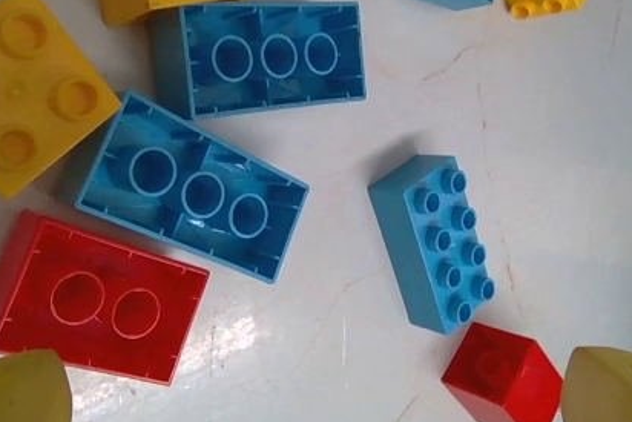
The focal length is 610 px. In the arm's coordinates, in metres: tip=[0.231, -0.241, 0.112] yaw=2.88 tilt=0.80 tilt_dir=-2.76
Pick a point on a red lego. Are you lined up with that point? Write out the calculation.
Red lego: at (100, 301)
Going straight down, the gripper lands at: (125, 294)
Error right in the image ≈ -0.006 m
Error up in the image ≈ -0.001 m
Image right, in the arm's axes = (cos(yaw), sin(yaw)) = (cos(2.88), sin(2.88)) = (-0.966, 0.259)
Image up, in the arm's axes = (-sin(yaw), cos(yaw)) = (-0.259, -0.966)
Move = error right × image right + error up × image up = -0.006 × (-0.966, 0.259) + (-0.001) × (-0.259, -0.966) = (0.006, -0.001) m
Target = tip + move = (0.231, -0.241) + (0.006, -0.001) = (0.237, -0.242) m
Length of the move = √(0.006² + (-0.001)²) = 0.006 m
Lined up (within 0.02 m)? 0.006 < 0.02, so yes
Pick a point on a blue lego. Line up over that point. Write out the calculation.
Blue lego: at (428, 221)
Going straight down, the gripper lands at: (125, 294)
Error right in the image ≈ 0.117 m
Error up in the image ≈ 0.009 m
Image right, in the arm's axes = (cos(yaw), sin(yaw)) = (cos(2.88), sin(2.88)) = (-0.966, 0.259)
Image up, in the arm's axes = (-sin(yaw), cos(yaw)) = (-0.259, -0.966)
Move = error right × image right + error up × image up = 0.117 × (-0.966, 0.259) + 0.009 × (-0.259, -0.966) = (-0.115, 0.022) m
Target = tip + move = (0.231, -0.241) + (-0.115, 0.022) = (0.116, -0.219) m
Length of the move = √((-0.115)² + 0.022²) = 0.117 m
Lined up before moving (within 0.02 m)? 0.117 ≥ 0.02, so no
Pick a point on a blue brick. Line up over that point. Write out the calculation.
Blue brick: at (227, 57)
Going straight down, the gripper lands at: (125, 294)
Error right in the image ≈ 0.032 m
Error up in the image ≈ 0.062 m
Image right, in the arm's axes = (cos(yaw), sin(yaw)) = (cos(2.88), sin(2.88)) = (-0.966, 0.259)
Image up, in the arm's axes = (-sin(yaw), cos(yaw)) = (-0.259, -0.966)
Move = error right × image right + error up × image up = 0.032 × (-0.966, 0.259) + 0.062 × (-0.259, -0.966) = (-0.047, -0.052) m
Target = tip + move = (0.231, -0.241) + (-0.047, -0.052) = (0.184, -0.293) m
Length of the move = √((-0.047)² + (-0.052)²) = 0.070 m
Lined up before moving (within 0.02 m)? 0.070 ≥ 0.02, so no
